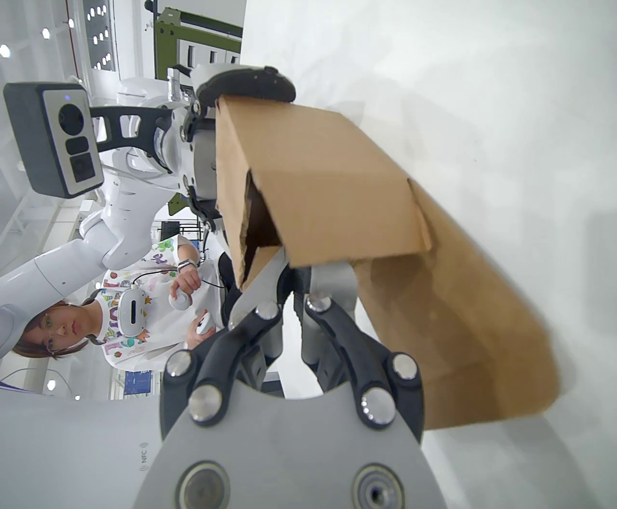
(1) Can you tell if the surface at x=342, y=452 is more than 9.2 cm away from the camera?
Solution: No.
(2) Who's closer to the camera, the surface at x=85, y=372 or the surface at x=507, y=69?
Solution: The surface at x=507, y=69.
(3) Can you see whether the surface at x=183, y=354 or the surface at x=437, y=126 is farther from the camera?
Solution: The surface at x=437, y=126.
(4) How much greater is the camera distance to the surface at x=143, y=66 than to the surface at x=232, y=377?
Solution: Roughly 419.8 cm.
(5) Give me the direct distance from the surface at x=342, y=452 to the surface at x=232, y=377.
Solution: Roughly 3.4 cm.
